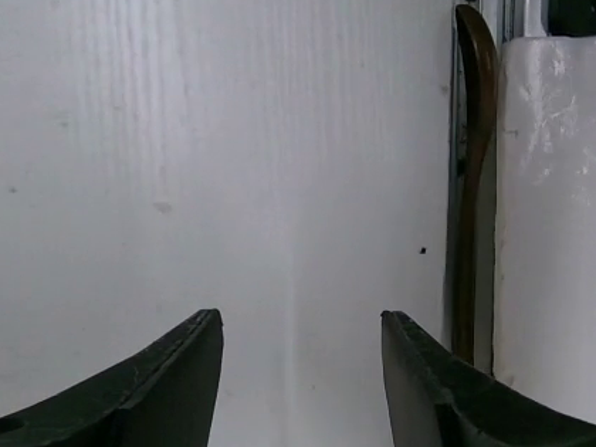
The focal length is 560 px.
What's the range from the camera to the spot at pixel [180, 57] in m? About 0.213 m.
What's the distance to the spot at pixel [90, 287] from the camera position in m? About 0.228 m.
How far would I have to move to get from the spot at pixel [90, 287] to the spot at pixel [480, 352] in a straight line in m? About 0.167 m.
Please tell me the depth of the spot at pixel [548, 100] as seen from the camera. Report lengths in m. About 0.213 m.
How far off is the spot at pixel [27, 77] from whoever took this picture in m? About 0.213 m.
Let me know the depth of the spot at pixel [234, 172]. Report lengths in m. About 0.221 m.
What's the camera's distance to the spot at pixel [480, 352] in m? About 0.236 m.
